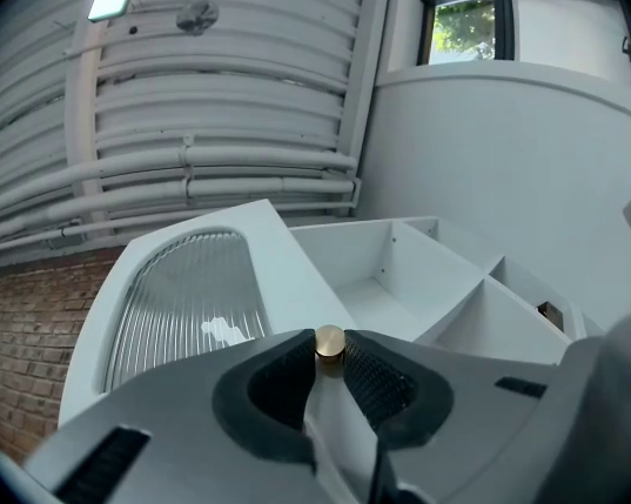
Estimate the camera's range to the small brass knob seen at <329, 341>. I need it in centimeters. 10.3 cm
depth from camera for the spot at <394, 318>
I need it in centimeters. 51.4 cm
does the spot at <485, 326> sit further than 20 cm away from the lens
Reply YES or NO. YES
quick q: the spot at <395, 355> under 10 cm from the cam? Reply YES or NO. YES
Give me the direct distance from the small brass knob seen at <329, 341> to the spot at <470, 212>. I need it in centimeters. 93.9 cm
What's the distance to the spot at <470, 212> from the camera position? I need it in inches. 25.8 in
